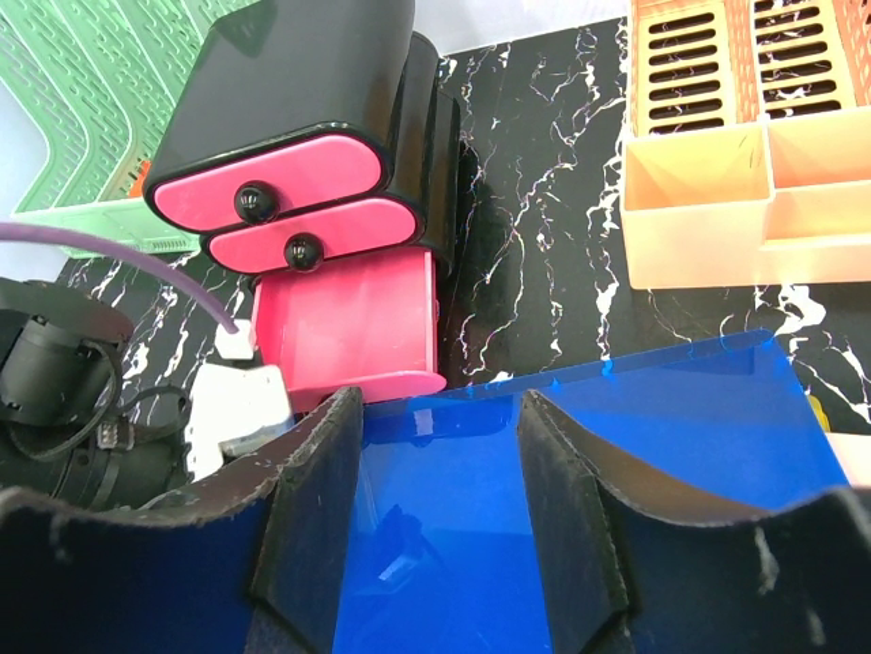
How far laterally do the gripper fingers have to travel to be aligned with the blue book at 681,451 (m)? Positive means left.
=> -0.153
Would the gripper still be short of the blue book at 681,451 after advancing 0.1 metres in the direction it points?
=> no
